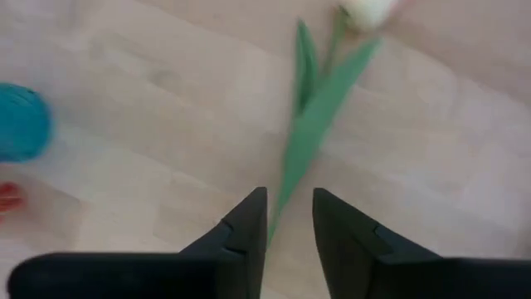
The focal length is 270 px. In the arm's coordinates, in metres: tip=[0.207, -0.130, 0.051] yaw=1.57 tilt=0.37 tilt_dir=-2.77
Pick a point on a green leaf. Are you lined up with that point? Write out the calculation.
Green leaf: at (307, 67)
Spot straight below the gripper: (297, 179)
Offset right in the image ≈ 0.006 m
Offset up in the image ≈ 0.070 m
Image right, in the arm's axes = (cos(yaw), sin(yaw)) = (cos(1.57), sin(1.57)) = (0.001, 1.000)
Image up, in the arm's axes = (-sin(yaw), cos(yaw)) = (-1.000, 0.001)
Move = offset right · image right + offset up · image up = 0.006 · (0.001, 1.000) + 0.070 · (-1.000, 0.001) = (-0.070, 0.006) m
Goal = tip + move = (0.207, -0.130) + (-0.070, 0.006) = (0.137, -0.124) m
Length of the move = √((-0.070)² + 0.006²) = 0.070 m
Lined up (within 0.02 m)? 0.070 ≥ 0.02, so no
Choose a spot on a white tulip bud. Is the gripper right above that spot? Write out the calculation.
White tulip bud: at (369, 12)
Spot straight below the gripper: (297, 179)
Offset right in the image ≈ 0.041 m
Offset up in the image ≈ 0.098 m
Image right, in the arm's axes = (cos(yaw), sin(yaw)) = (cos(1.57), sin(1.57)) = (0.001, 1.000)
Image up, in the arm's axes = (-sin(yaw), cos(yaw)) = (-1.000, 0.001)
Move = offset right · image right + offset up · image up = 0.041 · (0.001, 1.000) + 0.098 · (-1.000, 0.001) = (-0.098, 0.041) m
Goal = tip + move = (0.207, -0.130) + (-0.098, 0.041) = (0.109, -0.089) m
Length of the move = √((-0.098)² + 0.041²) = 0.106 m
Lined up (within 0.02 m)? 0.106 ≥ 0.02, so no
